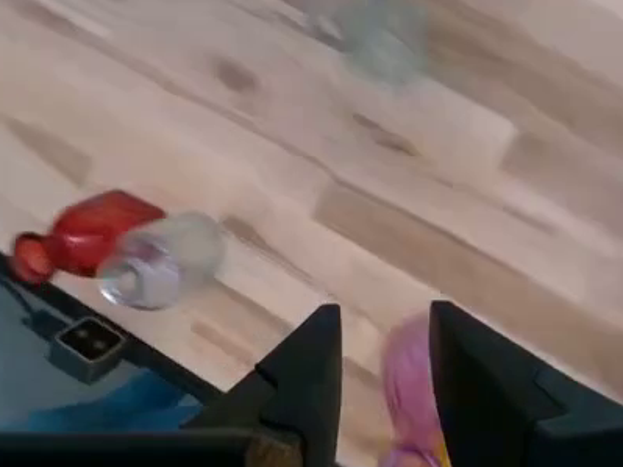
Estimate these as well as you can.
(1) How much farther forward along the gripper's axis is the red vase than the fingertips?
Solution: 23.5 cm
(2) Work out how far left or right the red vase is from the claw.
Solution: left 19.6 cm
